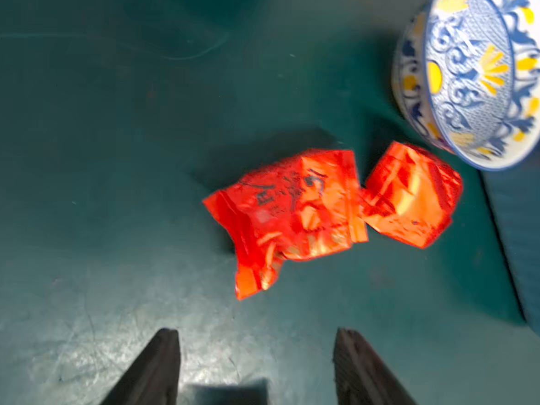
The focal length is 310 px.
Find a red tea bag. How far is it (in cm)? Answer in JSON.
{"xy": [289, 210], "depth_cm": 16.1}
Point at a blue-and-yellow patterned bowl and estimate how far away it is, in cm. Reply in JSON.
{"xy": [472, 70], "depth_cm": 22.6}
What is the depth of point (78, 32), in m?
0.147
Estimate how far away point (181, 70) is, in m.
0.166
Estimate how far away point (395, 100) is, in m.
0.222
